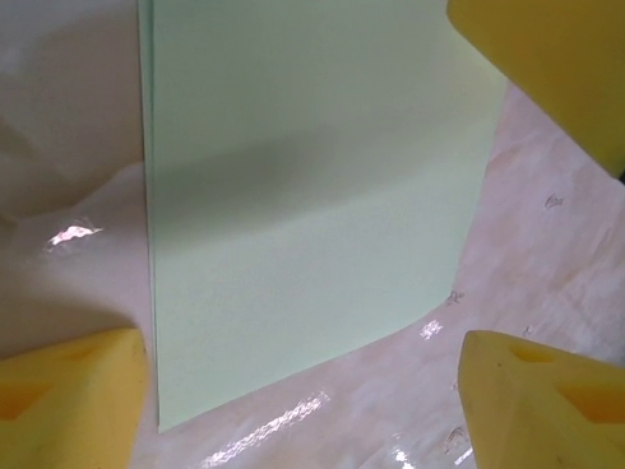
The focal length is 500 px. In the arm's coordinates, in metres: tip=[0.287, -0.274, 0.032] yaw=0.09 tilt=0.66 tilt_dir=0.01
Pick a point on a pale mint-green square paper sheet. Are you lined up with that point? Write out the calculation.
Pale mint-green square paper sheet: at (323, 111)
Where the gripper would land if it went straight down: (250, 299)
Error right in the picture: about 0.019 m
Error up in the picture: about 0.038 m
Picture right, in the arm's axes = (cos(yaw), sin(yaw)) = (cos(0.09), sin(0.09)) = (0.996, 0.090)
Picture up, in the arm's axes = (-sin(yaw), cos(yaw)) = (-0.090, 0.996)
Move = error right * picture right + error up * picture up = 0.019 * (0.996, 0.090) + 0.038 * (-0.090, 0.996) = (0.016, 0.040) m
Target = tip + move = (0.287, -0.274) + (0.016, 0.040) = (0.303, -0.234) m
Distance to move = sqrt(0.016^2 + 0.040^2) = 0.043 m
Lined up (within 0.02 m)? 0.043 >= 0.02, so no
